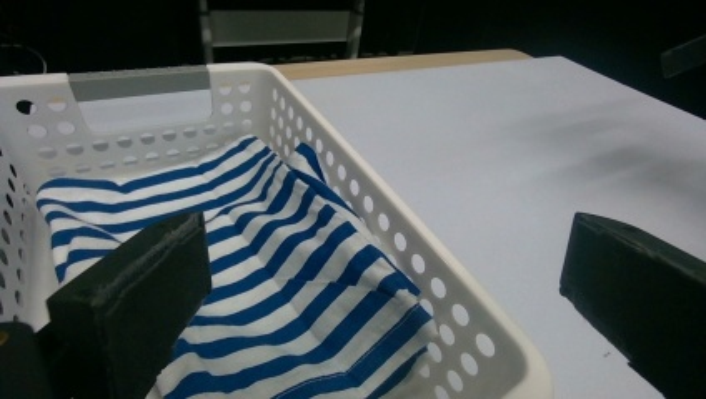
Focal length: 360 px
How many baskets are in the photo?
There is one basket in the photo.

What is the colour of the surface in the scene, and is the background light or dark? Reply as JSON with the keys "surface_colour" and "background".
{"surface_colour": "white", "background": "dark"}

How far does the blue-and-white striped cloth at (275, 275) lie from the point of view of this shot? A rough figure will do. Use a full sentence.
The blue-and-white striped cloth at (275, 275) lies at roughly 200 millimeters from the camera.

Is pixel (477, 145) more than 500 millimeters from where the picture was taken? Yes or no?
no

how far is it the white perforated basket at (400, 231) to pixel (477, 248)
A rough figure will do. Use a full sentence.
The 3D distance between the white perforated basket at (400, 231) and pixel (477, 248) comes to 123 millimeters.

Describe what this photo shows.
A white plastic basket with round holes in its sides sits on a white tabletop, with a blue-and-white striped cloth lying inside it. Two dark gripper fingers reach in from the left and right of the view. The background is dark, with part of what looks like a chair behind the table.

